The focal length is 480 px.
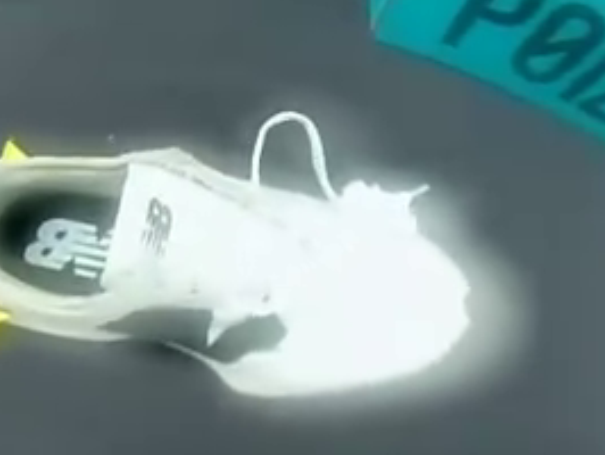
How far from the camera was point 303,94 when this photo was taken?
1.120 feet

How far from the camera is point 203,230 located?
193mm

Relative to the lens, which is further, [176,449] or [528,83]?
[528,83]

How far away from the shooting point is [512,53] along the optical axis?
34.5 centimetres

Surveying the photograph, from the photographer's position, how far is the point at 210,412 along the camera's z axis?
0.265 metres

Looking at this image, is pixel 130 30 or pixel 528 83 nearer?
pixel 130 30

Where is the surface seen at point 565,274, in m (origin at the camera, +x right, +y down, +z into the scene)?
(0.217, 0.026, 0.352)

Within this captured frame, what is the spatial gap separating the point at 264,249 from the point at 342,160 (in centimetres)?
14.2

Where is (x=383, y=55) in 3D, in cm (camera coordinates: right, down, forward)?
(6.9, -14.0, 36.9)

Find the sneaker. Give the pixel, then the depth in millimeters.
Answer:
[196,255], 191 millimeters

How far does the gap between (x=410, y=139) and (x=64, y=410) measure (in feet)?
0.987

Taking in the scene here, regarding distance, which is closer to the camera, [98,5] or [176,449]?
[176,449]

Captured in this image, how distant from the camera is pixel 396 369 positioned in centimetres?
25.4

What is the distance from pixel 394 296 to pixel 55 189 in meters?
0.183

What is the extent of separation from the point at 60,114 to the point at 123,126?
48mm

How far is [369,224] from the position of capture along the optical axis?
23.6 centimetres

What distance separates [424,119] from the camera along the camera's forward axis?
0.359m

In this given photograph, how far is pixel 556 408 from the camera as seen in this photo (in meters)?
0.319
